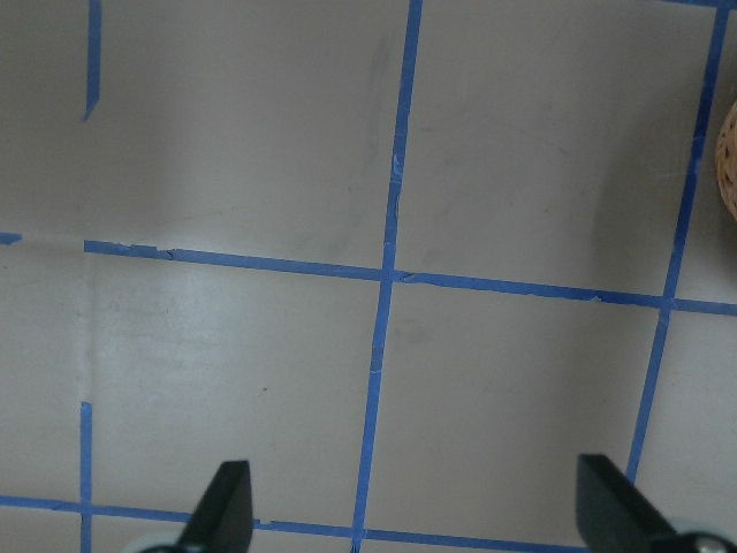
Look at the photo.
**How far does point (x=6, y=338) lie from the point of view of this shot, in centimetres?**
Close to 45.0 cm.

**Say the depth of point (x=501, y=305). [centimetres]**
The depth is 44.5 cm.

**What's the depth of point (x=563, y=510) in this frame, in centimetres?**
Somewhere near 47.9 cm.

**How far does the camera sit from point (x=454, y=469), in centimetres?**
The depth is 47.2 cm.

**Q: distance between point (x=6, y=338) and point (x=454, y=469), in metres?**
Close to 0.399 m.

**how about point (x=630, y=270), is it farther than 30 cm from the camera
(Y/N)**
Y

